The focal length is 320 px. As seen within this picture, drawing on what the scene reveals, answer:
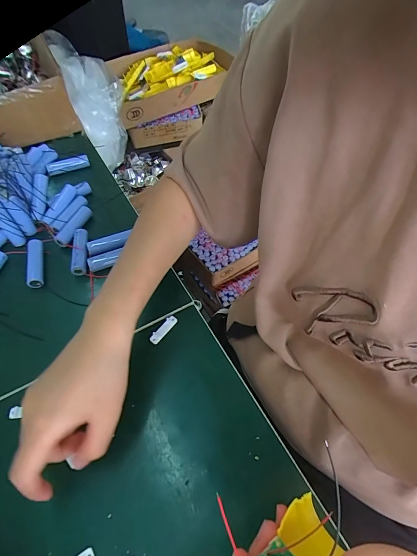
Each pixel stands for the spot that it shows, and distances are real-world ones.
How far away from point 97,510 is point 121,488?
23 mm

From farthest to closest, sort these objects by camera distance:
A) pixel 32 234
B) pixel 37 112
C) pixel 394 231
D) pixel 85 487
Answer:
pixel 37 112 > pixel 32 234 > pixel 85 487 > pixel 394 231

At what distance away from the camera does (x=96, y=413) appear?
0.25 metres

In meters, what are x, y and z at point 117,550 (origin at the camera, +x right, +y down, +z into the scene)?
(-0.072, 0.213, 0.249)

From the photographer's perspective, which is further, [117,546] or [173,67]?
[173,67]

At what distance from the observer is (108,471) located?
0.28m

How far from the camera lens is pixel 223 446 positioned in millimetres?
288

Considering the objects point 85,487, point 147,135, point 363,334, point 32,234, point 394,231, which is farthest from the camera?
point 147,135

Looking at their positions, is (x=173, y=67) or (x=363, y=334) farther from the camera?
(x=173, y=67)

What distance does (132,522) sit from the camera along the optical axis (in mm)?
259

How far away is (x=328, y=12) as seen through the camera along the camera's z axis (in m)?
0.15

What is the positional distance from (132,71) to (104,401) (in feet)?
3.16

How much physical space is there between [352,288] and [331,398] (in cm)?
14.2

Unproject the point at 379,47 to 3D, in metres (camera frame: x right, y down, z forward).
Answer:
(0.082, -0.110, 0.152)

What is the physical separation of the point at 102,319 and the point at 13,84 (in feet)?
1.94

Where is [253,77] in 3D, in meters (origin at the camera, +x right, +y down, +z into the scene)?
(0.030, -0.132, 0.209)

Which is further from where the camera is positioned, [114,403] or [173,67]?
[173,67]

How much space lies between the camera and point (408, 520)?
32.3cm

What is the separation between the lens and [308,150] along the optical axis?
0.20 metres

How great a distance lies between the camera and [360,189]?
7.78 inches

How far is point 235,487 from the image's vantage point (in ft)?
0.90

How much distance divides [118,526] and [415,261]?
29.7 cm

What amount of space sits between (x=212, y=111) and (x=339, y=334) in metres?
0.23
